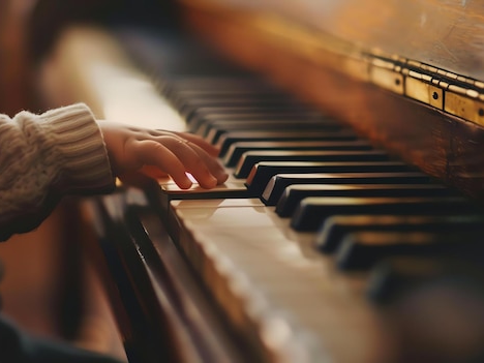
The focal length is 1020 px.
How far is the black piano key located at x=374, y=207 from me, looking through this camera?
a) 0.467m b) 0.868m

a)

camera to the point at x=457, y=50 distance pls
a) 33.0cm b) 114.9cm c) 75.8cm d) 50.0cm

d)

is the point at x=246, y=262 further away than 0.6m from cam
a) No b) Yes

a)

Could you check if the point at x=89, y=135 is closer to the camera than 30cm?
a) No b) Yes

a)

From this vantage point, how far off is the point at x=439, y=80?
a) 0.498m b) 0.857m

a)

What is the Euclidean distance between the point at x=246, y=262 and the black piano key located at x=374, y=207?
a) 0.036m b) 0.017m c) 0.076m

c)

